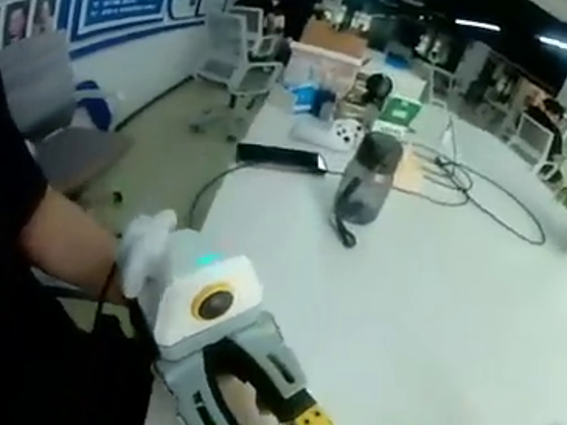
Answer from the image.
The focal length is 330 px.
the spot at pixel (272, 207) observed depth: 49.2 centimeters.
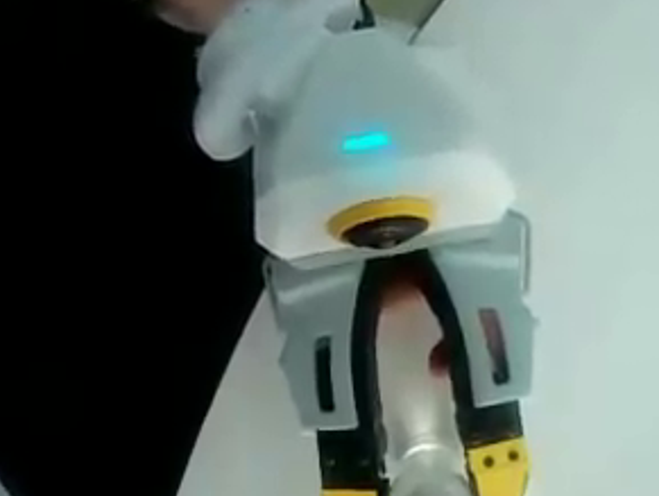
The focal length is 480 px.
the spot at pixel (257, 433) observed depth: 23.3 centimeters.
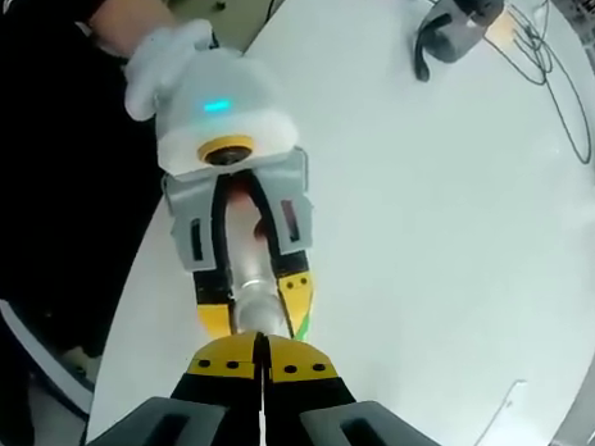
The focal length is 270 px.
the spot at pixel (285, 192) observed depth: 17.1 centimeters.
